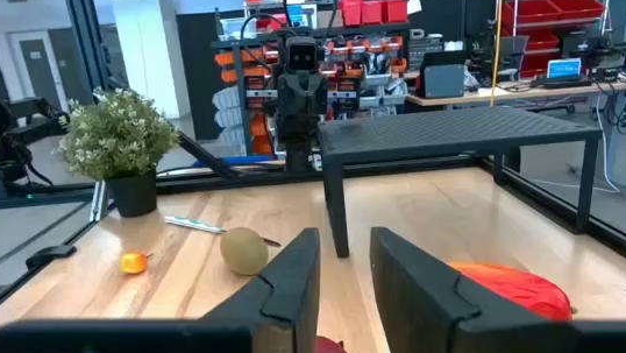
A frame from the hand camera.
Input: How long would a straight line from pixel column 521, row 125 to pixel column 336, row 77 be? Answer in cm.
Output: They're about 188.9 centimeters apart.
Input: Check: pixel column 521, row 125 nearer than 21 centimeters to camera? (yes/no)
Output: no
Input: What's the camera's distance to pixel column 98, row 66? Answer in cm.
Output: Close to 67.6 centimeters.
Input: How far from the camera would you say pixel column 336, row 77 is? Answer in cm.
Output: 229.1 centimeters, roughly.
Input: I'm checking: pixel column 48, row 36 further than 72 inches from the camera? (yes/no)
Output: yes
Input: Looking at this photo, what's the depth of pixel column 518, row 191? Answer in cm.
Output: I'd estimate 61.4 centimeters.
